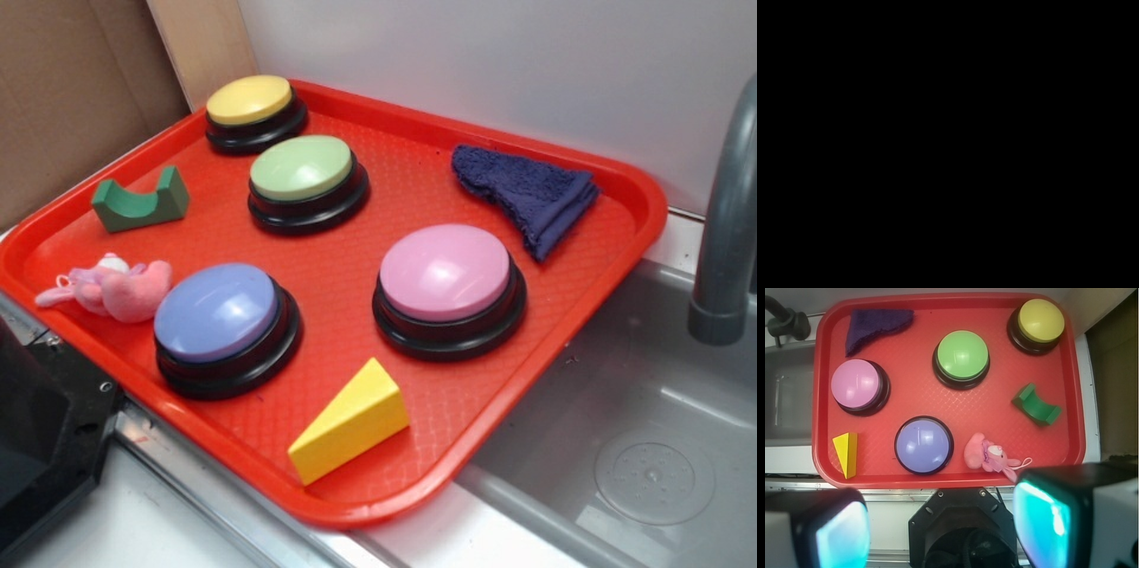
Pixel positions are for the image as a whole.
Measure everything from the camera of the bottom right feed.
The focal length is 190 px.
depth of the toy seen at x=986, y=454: 27cm
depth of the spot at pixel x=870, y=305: 29cm
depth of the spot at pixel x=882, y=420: 29cm
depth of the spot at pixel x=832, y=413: 29cm
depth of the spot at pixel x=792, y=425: 29cm
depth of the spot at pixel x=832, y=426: 29cm
